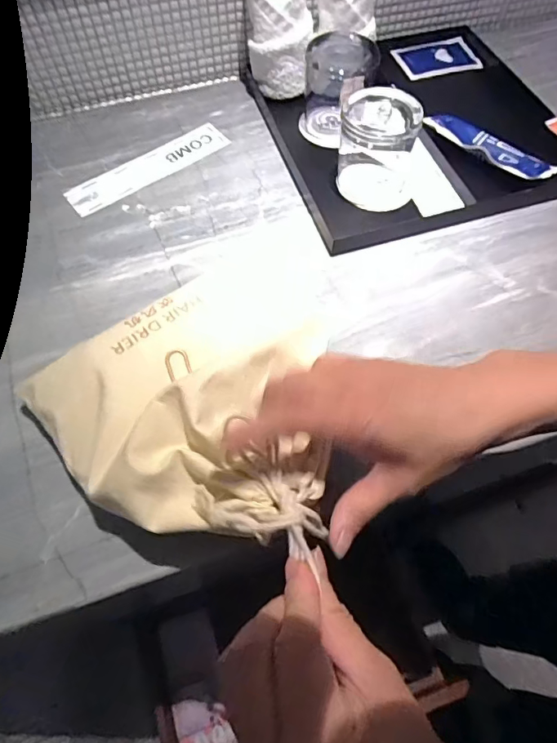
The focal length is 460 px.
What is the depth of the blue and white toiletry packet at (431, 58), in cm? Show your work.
Opposite edges: (398, 65), (474, 52)
True size ≈ 10.4 cm
Size in the image = √((474 − 398)² + (65 − 52)²) = 77 px
Distance = focal length × true size ÷ size in the image = 460 × 10.4 ÷ 77 = 62.1 cm
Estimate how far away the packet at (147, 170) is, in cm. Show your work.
Opposite edges: (71, 206), (222, 134)
True size ≈ 19.2 cm
Size in the image = √((222 − 71)² + (206 − 134)²) = 167 px
Distance = focal length × true size ÷ size in the image = 460 × 19.2 ÷ 167 = 52.9 cm
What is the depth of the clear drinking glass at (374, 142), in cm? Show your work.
Opposite edges: (387, 86), (367, 211)
True size ≈ 12.9 cm
Size in the image = √((387 − 367)² + (211 − 86)²) = 127 px
Distance = focal length × true size ÷ size in the image = 460 × 12.9 ÷ 127 = 46.7 cm
